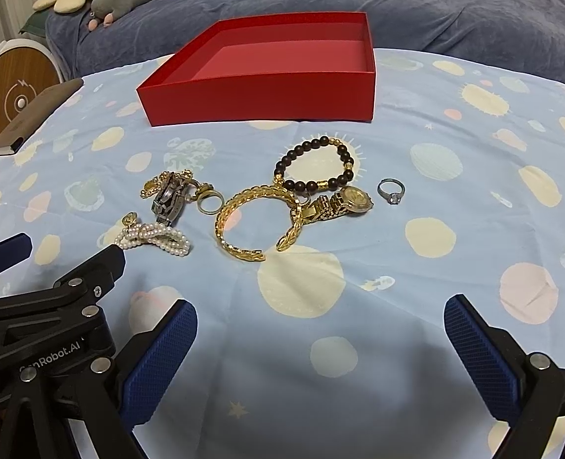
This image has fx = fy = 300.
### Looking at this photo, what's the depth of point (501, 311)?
That's 143 mm.

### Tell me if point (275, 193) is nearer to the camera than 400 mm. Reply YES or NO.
YES

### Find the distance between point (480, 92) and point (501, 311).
I'd say 288 mm.

